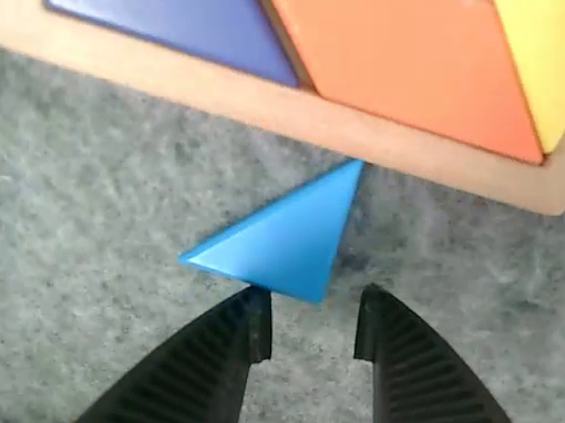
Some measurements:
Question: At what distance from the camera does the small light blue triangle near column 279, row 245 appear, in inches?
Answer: Roughly 4.4 in

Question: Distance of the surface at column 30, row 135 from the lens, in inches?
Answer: Roughly 4.3 in

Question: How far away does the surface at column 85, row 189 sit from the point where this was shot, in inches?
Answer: Roughly 4.5 in

